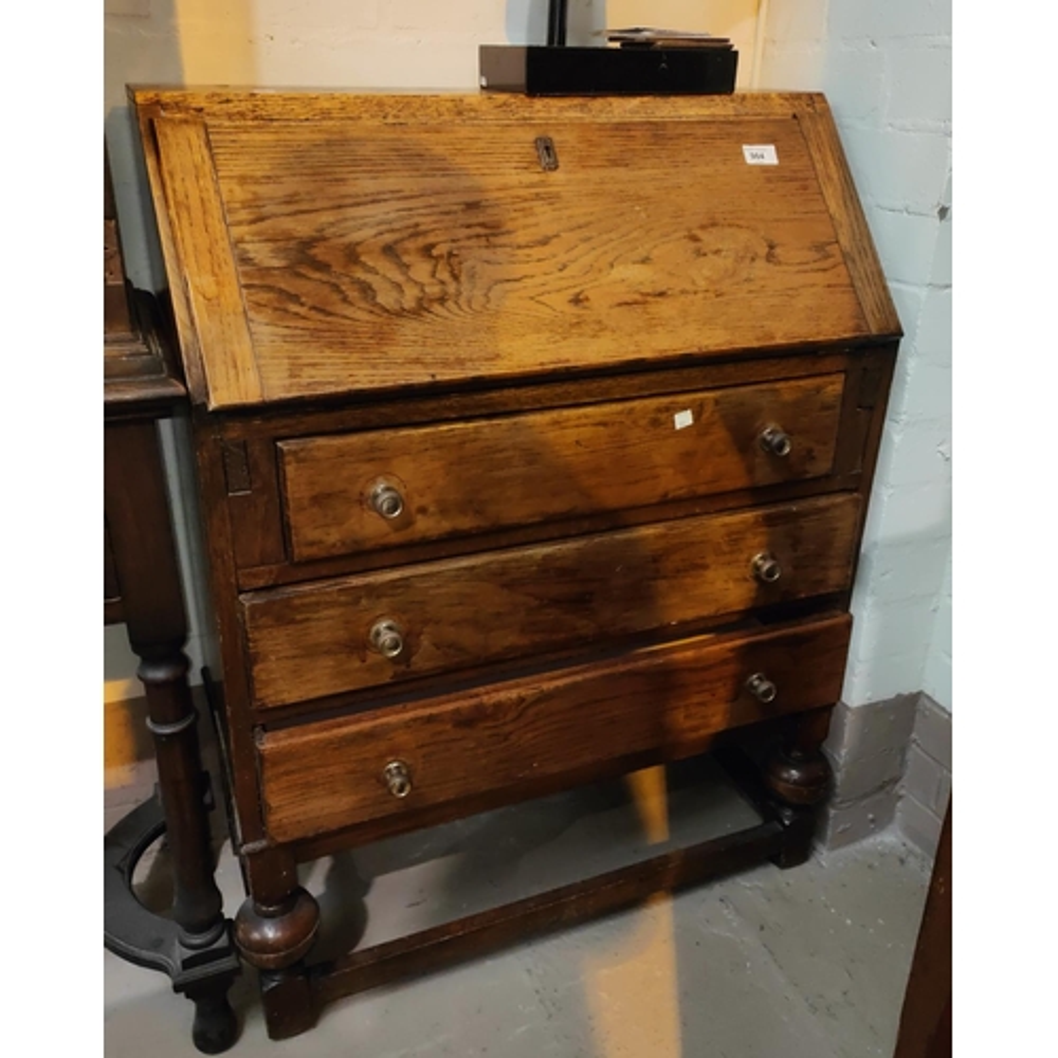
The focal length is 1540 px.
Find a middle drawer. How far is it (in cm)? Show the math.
Pixel: (542, 597)
Edge pixels: (250, 652), (855, 538)
Apparent span = √((855 - 250)² + (652 - 538)²) = 616 px
Physical span ≈ 67.8 cm
Distance from the camera = focal length · physical span / apparent span = 1540 · 67.8 / 616 = 169.5 cm
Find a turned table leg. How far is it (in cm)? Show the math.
Pixel: (174, 750)
Edge pixels: (130, 426), (199, 1048)
Apparent span = √((199 - 130)² + (1048 - 426)²) = 626 px
Physical span ≈ 67.4 cm
Distance from the camera = focal length · physical span / apparent span = 1540 · 67.4 / 626 = 165.8 cm
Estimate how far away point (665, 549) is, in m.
1.75
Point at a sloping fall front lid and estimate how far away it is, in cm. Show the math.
Pixel: (494, 235)
Edge pixels: (163, 242), (868, 235)
Apparent span = √((868 - 163)² + (242 - 235)²) = 705 px
Physical span ≈ 73.8 cm
Distance from the camera = focal length · physical span / apparent span = 1540 · 73.8 / 705 = 161.2 cm
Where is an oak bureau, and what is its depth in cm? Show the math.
Pixel: (513, 468)
Edge pixels: (445, 959), (563, 104)
Apparent span = √((563 - 445)² + (959 - 104)²) = 863 px
Physical span ≈ 93.3 cm
Distance from the camera = focal length · physical span / apparent span = 1540 · 93.3 / 863 = 166.5 cm
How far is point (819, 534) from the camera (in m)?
1.84
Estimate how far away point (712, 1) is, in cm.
201.8
